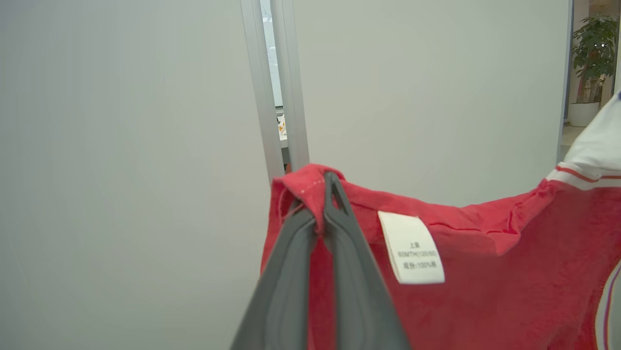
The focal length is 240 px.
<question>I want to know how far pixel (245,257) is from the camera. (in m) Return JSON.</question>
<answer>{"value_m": 0.439}</answer>
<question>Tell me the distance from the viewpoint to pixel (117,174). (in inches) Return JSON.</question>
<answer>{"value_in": 13.7}</answer>
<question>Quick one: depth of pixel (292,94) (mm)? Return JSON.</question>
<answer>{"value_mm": 418}</answer>
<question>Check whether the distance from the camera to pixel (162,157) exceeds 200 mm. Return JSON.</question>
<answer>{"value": true}</answer>
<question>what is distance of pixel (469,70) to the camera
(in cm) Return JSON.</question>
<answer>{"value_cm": 54.3}</answer>
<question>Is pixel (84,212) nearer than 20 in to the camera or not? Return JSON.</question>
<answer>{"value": true}</answer>
